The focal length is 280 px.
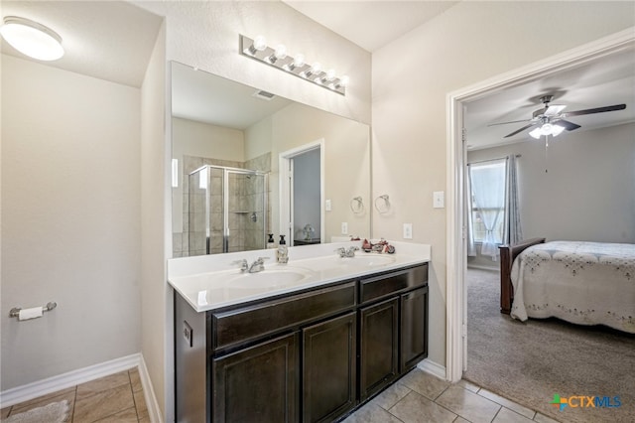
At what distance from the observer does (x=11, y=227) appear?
181cm

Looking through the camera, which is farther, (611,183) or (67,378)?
(611,183)

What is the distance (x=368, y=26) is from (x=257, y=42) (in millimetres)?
981

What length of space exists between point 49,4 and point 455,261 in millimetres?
2721

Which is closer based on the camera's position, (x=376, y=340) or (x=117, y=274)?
(x=376, y=340)

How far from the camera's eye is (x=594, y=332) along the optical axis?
2771 mm

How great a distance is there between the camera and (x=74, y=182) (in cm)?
202

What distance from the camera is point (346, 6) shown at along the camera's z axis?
6.45 feet

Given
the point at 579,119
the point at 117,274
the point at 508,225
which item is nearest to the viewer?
the point at 117,274

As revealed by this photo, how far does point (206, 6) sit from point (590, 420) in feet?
10.6

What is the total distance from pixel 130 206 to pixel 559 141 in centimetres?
630

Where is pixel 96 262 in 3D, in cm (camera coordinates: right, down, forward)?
(-167, 39, 211)

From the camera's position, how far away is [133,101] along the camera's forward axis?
2.25 meters

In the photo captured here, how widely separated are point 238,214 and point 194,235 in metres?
0.32

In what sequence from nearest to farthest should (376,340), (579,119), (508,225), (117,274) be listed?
(376,340) < (117,274) < (579,119) < (508,225)

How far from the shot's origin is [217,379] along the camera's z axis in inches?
43.1

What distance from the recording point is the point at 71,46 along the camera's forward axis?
1696 millimetres

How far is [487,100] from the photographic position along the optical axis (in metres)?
3.18

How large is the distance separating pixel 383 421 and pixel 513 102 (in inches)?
140

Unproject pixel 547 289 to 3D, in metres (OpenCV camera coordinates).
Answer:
(2.48, 0.84, 3.01)

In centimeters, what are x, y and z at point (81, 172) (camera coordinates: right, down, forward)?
(-173, -29, 205)

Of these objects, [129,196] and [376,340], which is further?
[129,196]

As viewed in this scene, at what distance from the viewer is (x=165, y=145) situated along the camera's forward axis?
1504 mm
